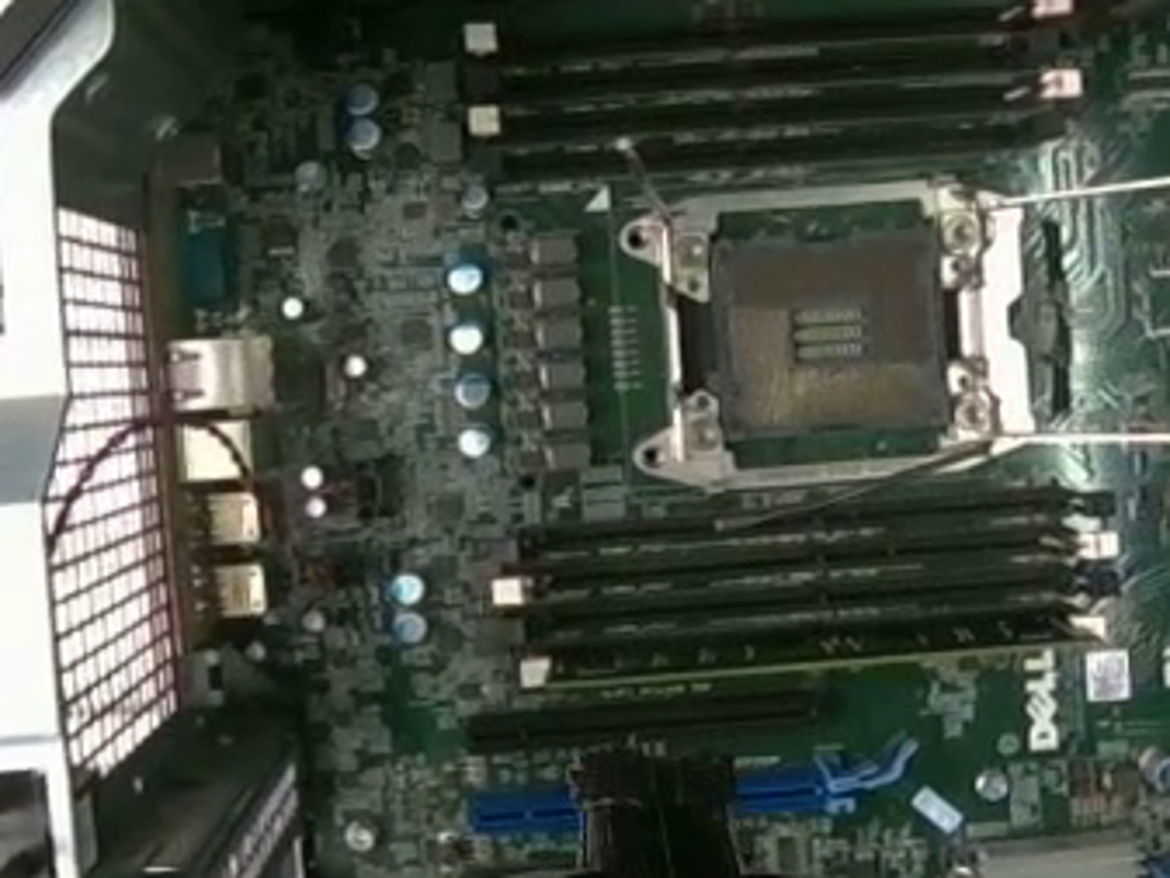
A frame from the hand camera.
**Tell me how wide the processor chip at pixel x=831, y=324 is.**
About 5.8 cm.

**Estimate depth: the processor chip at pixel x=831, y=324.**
It's 35.2 cm away.

